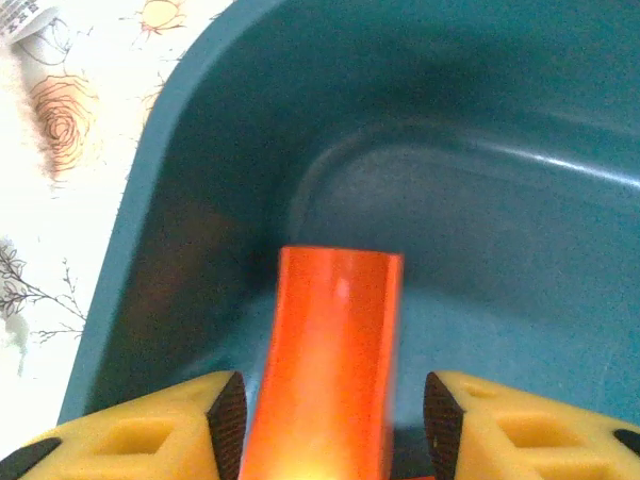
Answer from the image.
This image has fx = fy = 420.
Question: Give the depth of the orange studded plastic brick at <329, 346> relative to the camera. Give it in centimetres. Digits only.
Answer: 10.7

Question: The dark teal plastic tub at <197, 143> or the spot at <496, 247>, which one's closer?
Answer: dark teal plastic tub at <197, 143>

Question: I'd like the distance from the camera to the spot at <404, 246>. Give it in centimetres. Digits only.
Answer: 12.4

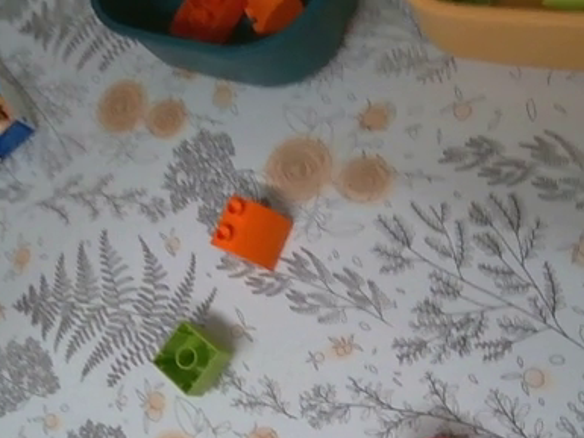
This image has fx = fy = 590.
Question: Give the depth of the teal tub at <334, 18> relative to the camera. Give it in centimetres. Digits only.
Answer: 34.6

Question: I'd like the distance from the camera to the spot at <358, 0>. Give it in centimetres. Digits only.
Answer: 37.5

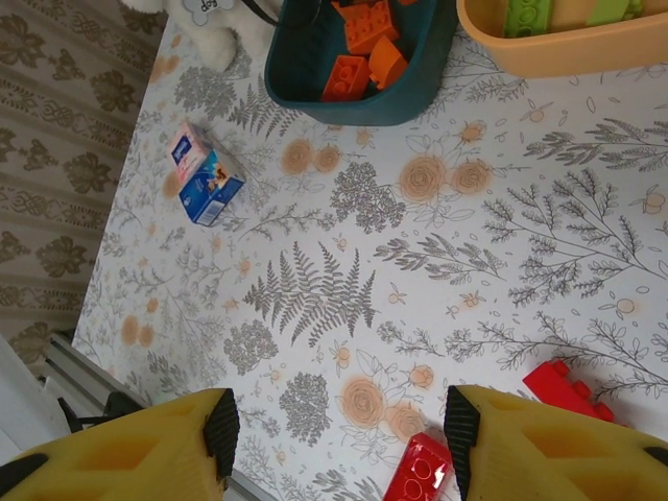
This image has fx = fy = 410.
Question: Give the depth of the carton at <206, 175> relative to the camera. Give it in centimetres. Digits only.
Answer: 46.5

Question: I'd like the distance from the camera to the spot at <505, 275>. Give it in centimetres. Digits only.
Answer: 29.6

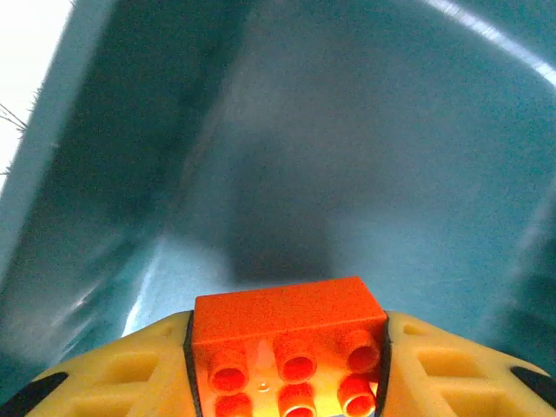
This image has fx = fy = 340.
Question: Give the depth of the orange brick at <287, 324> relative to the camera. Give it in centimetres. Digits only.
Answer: 8.1

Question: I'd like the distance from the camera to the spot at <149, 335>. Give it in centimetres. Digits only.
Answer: 7.8

